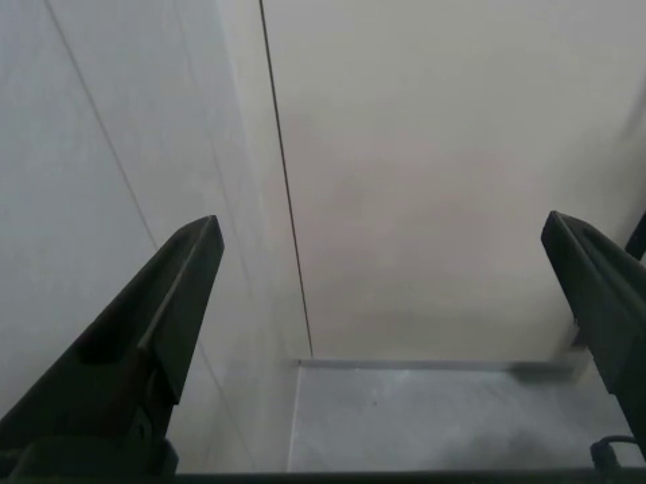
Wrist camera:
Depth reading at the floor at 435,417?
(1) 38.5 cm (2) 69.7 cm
(2)
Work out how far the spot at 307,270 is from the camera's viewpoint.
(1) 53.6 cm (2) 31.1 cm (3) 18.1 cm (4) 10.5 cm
(1)
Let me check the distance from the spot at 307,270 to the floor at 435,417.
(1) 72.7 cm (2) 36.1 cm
(2)
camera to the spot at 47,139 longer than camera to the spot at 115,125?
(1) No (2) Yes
(1)
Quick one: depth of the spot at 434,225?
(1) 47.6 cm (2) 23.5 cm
(1)
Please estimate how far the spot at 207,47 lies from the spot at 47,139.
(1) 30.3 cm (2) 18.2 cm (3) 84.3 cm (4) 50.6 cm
(2)
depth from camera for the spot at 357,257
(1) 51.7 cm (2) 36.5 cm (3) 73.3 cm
(1)
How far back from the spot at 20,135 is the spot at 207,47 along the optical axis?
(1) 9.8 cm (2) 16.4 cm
(2)
